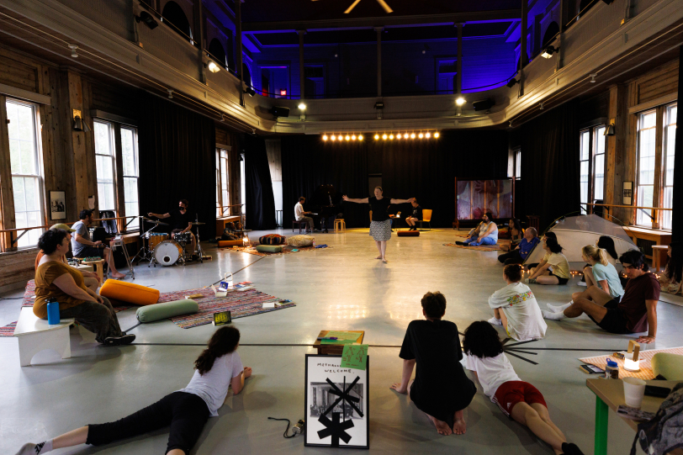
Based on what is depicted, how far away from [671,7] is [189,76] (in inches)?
362

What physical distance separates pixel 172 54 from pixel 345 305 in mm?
7244

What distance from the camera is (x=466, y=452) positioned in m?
2.47

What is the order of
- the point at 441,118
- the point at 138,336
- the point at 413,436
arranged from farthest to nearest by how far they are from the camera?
the point at 441,118
the point at 138,336
the point at 413,436

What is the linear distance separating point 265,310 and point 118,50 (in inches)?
214

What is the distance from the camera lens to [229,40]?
15.7 m

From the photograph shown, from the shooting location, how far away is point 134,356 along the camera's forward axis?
162 inches

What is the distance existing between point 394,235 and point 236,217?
5.81m

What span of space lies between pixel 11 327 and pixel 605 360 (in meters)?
6.16

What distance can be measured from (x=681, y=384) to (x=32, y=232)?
9.06m

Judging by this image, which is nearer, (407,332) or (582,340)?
(407,332)

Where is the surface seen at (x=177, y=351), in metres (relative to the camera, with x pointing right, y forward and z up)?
(-1.55, 4.21, -1.19)

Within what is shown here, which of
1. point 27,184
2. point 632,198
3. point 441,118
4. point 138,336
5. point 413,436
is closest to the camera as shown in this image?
point 413,436

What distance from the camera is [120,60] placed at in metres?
7.74

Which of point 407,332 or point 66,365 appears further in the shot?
point 66,365

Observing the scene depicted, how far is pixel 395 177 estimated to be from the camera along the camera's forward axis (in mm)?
18310

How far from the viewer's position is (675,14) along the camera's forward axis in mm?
5775

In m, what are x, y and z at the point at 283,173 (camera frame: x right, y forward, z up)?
(-2.41, 18.52, 2.25)

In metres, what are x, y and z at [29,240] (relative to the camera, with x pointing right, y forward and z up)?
(-5.42, 7.75, -0.22)

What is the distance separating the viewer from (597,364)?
12.0 ft

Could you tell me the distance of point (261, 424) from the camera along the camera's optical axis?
9.22 ft

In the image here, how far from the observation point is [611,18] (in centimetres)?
753

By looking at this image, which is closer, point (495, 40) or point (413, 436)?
point (413, 436)
